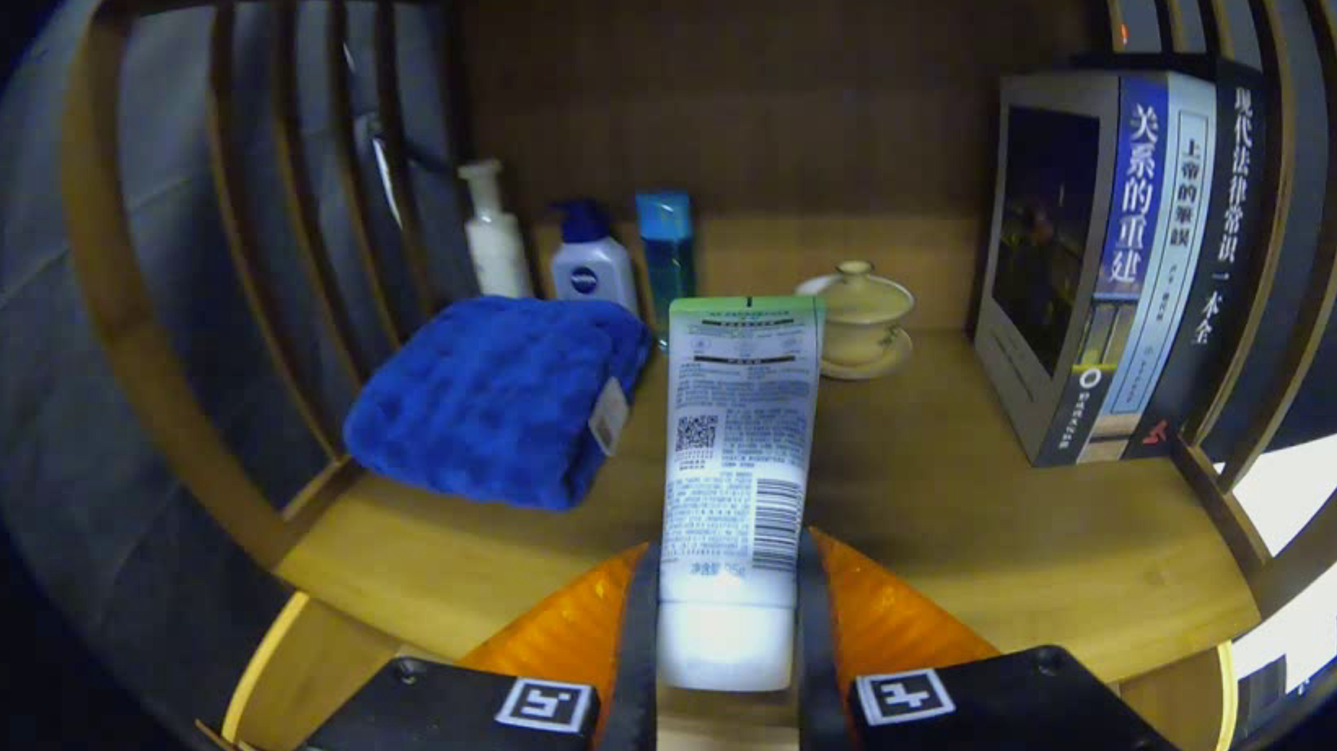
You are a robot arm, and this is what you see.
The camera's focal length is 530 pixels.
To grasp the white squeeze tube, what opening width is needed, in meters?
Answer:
About 0.035 m
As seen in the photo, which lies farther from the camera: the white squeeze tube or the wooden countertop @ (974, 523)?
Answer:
The wooden countertop
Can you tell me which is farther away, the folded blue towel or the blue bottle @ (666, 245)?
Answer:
The blue bottle
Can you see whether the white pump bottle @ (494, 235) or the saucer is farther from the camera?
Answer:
The white pump bottle
